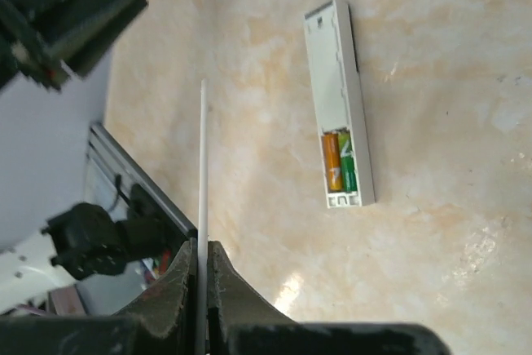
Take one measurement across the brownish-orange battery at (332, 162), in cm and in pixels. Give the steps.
Actual span ≈ 4.4 cm
Endpoints: (329, 132), (335, 190)
Apparent span = √((335 − 329)² + (190 − 132)²) = 58 px
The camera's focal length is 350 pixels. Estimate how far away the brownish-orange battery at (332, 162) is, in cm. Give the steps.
Distance = focal length × actual span ÷ apparent span = 350 × 4.4 ÷ 58 = 26.6 cm
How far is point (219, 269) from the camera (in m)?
0.106
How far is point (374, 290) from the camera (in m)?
0.277
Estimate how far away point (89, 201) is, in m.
0.755
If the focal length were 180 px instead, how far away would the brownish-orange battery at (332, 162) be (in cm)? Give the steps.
Distance = focal length × actual span ÷ apparent span = 180 × 4.4 ÷ 58 = 13.7 cm
